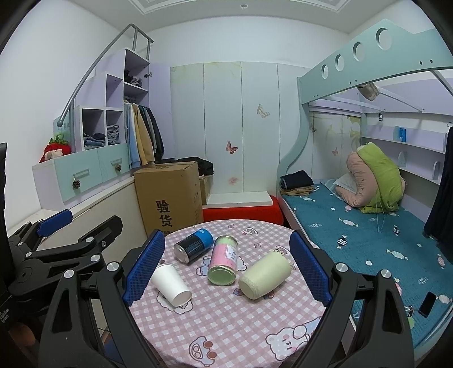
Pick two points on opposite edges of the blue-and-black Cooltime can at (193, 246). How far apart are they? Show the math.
True span ≈ 6.1 cm
Edges: (188, 236), (199, 255)
Span in the image = sqrt((199 - 188)^2 + (255 - 236)^2) = 22 px
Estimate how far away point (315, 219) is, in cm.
113.9
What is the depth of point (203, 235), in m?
0.492
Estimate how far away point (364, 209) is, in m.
1.119
